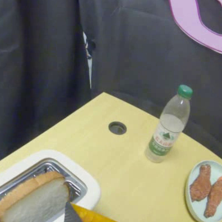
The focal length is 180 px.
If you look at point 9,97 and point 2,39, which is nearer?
point 2,39

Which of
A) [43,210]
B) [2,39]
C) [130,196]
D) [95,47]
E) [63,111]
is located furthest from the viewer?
[63,111]

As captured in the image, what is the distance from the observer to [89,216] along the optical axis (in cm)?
11.4

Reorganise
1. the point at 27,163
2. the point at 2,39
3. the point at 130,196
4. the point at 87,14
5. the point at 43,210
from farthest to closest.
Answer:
1. the point at 87,14
2. the point at 2,39
3. the point at 130,196
4. the point at 27,163
5. the point at 43,210

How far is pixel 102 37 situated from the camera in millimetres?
651

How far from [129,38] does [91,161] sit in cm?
49.2

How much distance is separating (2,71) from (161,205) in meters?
0.610

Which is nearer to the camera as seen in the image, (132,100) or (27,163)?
(27,163)

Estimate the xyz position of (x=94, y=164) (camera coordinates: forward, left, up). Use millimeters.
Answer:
(433, 34, -147)

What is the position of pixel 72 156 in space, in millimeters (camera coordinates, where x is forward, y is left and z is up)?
(440, 93, -131)

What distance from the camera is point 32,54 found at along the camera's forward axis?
0.560 meters

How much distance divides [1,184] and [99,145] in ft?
1.087

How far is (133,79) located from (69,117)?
30.6 centimetres

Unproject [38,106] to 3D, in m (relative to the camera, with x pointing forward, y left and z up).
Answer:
(0.684, 0.281, 0.022)

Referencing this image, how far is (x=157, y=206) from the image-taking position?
1.191ft

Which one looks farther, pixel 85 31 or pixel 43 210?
pixel 85 31

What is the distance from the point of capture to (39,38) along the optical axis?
552 millimetres

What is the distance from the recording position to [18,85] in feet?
1.812

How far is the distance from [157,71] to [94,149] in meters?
0.397

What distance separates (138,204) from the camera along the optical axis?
0.360 meters

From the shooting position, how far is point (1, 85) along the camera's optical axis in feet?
1.640

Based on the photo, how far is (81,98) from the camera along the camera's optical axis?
0.825 metres

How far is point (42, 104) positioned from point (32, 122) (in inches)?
3.76
